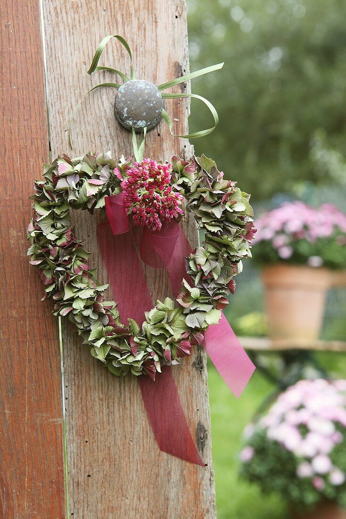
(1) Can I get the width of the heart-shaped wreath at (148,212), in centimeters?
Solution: About 23.3 centimeters, judging by the image.
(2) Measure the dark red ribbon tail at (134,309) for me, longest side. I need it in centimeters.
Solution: 29.7 centimeters end to end.
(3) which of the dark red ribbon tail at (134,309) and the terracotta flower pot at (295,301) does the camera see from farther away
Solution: It's the terracotta flower pot.
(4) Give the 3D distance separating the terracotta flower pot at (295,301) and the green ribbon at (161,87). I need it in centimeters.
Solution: Close to 83.2 centimeters.
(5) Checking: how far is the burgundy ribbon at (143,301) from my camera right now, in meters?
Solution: About 0.868 meters from the camera.
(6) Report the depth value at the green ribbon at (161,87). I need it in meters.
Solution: Estimated at 0.862 meters.
